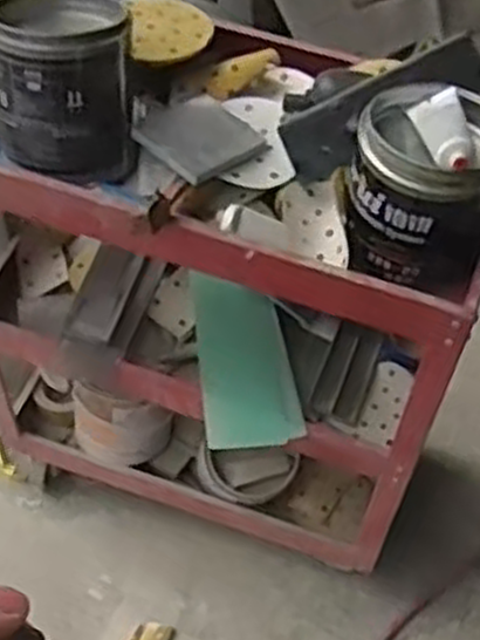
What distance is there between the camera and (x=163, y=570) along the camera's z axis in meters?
1.526

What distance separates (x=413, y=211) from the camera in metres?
0.921

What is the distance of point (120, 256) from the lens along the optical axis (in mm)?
1352

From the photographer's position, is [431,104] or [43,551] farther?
[43,551]

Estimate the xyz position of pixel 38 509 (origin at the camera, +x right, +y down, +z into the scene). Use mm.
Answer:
(-359, 336, 1598)

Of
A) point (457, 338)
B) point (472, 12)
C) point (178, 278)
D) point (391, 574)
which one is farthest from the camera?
point (472, 12)

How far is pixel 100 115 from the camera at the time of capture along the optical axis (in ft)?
3.297

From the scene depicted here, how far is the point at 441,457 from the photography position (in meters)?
1.612

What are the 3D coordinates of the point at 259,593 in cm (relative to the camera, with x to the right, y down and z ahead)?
(3.2, 45.4, 147.9)

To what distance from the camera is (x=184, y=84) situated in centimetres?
114.1

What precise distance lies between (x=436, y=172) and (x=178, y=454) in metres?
0.796

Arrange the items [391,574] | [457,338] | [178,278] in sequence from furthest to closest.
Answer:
[391,574], [178,278], [457,338]

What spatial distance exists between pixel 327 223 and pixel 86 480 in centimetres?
80.1

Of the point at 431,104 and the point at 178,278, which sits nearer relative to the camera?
the point at 431,104

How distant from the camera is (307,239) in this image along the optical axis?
3.320ft

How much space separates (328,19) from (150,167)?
956 mm

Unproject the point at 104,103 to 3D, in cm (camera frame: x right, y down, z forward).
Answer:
(-14.4, -22.6, 100.5)

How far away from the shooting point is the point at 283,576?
58.62 inches

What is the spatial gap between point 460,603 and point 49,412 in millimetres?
779

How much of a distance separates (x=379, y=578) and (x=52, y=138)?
89.6 centimetres

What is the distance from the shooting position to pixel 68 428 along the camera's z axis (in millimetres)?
1610

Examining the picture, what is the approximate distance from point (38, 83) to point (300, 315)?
522mm

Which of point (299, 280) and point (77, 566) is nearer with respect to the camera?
point (299, 280)
